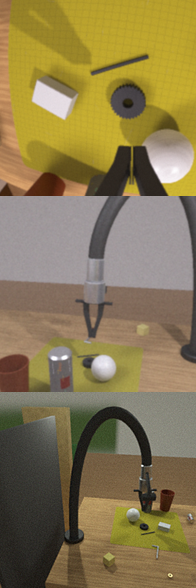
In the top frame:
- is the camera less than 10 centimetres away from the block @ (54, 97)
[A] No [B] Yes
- A
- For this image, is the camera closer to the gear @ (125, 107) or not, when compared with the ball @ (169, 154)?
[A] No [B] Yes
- A
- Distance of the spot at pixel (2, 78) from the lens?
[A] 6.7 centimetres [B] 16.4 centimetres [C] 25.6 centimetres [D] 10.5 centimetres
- C
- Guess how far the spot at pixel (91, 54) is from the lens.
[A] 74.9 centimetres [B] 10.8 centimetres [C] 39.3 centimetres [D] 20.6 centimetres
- D
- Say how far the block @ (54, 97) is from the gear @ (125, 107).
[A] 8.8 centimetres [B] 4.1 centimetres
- A
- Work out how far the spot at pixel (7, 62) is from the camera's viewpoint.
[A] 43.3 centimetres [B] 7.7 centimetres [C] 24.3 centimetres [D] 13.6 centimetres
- C
